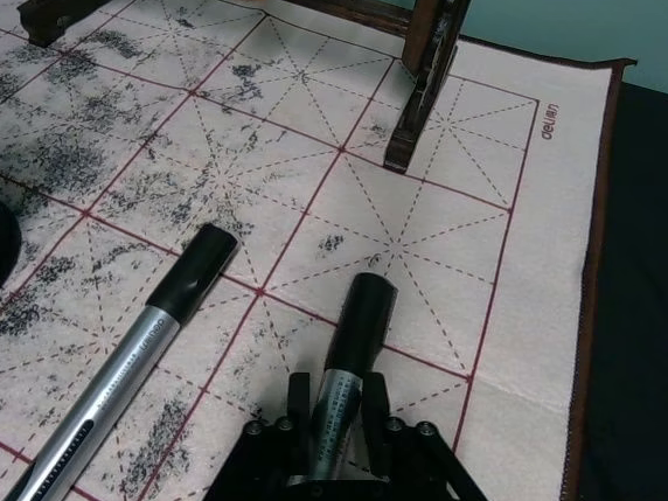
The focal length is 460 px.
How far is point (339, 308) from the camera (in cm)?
20.8
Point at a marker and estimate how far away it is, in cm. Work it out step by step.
Position in the image: (175, 299)
Edges: (100, 370), (134, 394)
Size in the image = √((134 − 100)² + (394 − 370)²) = 42 px
Physical size ≈ 1.6 cm
Distance = focal length × physical size ÷ size in the image = 460 × 1.6 ÷ 42 = 17.5 cm
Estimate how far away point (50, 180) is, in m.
0.240
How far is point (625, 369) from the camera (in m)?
0.196
